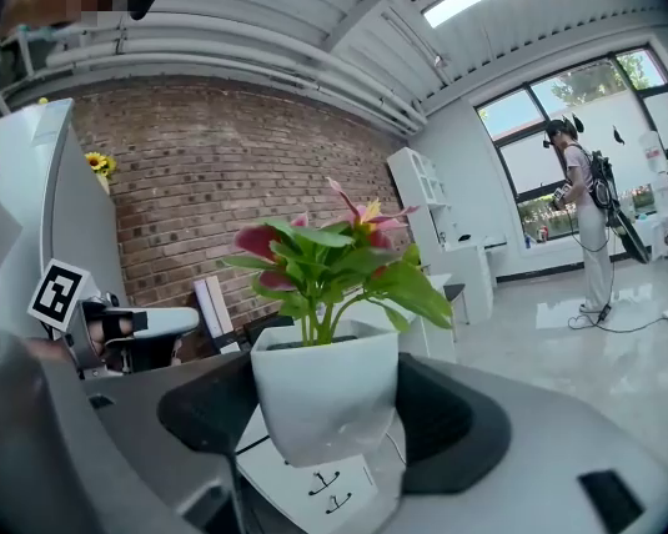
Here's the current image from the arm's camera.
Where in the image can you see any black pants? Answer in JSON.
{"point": null}
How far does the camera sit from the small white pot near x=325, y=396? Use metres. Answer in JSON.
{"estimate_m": 0.07}
